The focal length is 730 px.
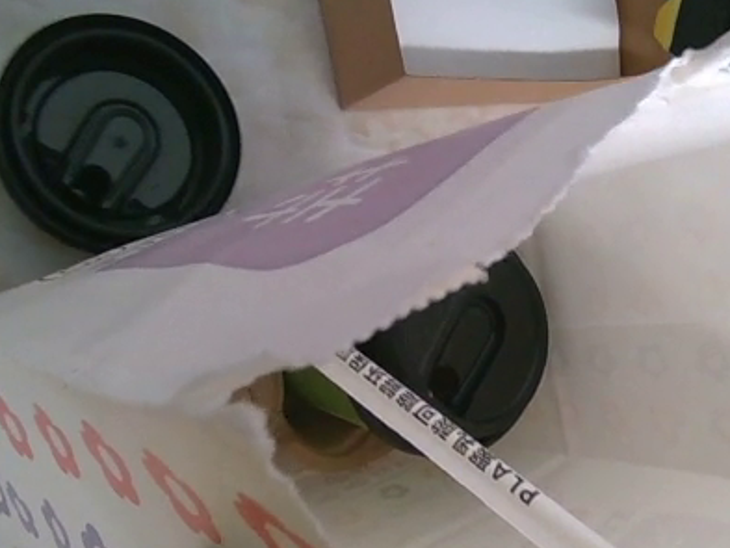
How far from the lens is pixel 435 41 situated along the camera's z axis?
1.382 ft

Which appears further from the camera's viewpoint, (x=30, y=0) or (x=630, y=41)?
(x=630, y=41)

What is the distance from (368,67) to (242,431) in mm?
315

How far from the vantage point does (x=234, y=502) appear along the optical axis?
3.37 inches

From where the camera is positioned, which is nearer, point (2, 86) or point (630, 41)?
point (2, 86)

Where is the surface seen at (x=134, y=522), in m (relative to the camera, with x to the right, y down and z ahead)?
(-0.035, 0.038, 0.111)

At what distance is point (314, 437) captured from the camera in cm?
33.9

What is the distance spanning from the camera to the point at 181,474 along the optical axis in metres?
0.094

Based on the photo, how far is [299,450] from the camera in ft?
1.105

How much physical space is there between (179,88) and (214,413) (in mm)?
245

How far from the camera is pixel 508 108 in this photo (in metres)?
0.446

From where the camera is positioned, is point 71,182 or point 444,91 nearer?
point 71,182

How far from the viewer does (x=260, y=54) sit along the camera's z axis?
36.4 centimetres

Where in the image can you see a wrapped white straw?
(483, 467)

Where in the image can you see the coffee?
(465, 355)

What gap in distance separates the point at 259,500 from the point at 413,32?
369 mm

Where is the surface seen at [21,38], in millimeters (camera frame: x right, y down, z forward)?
(-137, -94, 310)

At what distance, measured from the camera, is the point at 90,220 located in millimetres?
289

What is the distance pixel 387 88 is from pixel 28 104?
16.2cm
